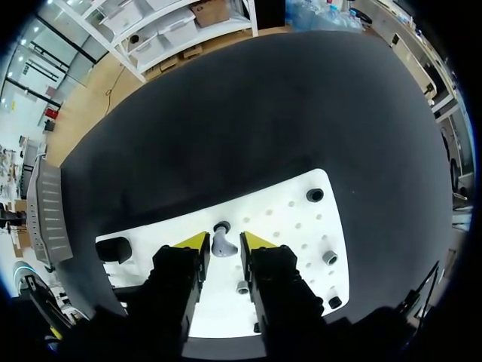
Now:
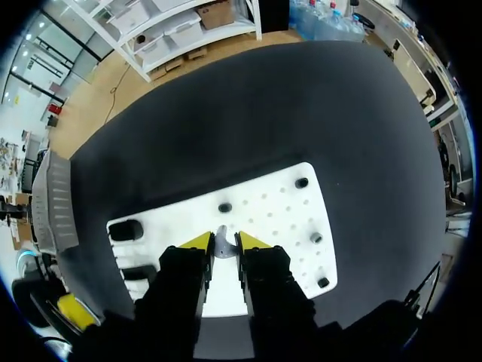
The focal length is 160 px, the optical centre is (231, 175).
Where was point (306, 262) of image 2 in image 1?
[317, 284]
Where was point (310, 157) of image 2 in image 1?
[323, 162]
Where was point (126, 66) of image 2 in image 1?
[121, 68]
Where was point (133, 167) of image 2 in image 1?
[119, 176]
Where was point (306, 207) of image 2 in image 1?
[319, 223]
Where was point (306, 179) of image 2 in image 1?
[320, 191]
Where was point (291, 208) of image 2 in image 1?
[301, 225]
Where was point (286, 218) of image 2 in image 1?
[296, 237]
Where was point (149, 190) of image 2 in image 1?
[137, 203]
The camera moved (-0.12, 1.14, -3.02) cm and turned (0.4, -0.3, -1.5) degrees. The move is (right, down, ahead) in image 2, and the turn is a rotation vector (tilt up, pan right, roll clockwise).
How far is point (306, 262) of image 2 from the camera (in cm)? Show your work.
Match in image 1: (317, 284)
Lens distortion: too large to triangulate
Depth by eye ≈ 13.8 cm
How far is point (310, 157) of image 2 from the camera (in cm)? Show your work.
Match in image 1: (323, 162)
Lens distortion: too large to triangulate
Depth by eye ≈ 16.1 cm
